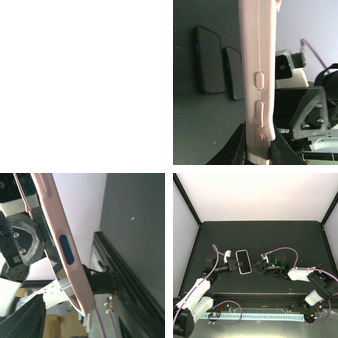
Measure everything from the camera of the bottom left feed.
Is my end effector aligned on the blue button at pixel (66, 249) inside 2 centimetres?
No.
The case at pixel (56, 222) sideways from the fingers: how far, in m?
Left: 0.014 metres.
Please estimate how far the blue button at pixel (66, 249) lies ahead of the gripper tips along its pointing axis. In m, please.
0.008 metres.
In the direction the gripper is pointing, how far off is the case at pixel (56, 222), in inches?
0.3 inches.
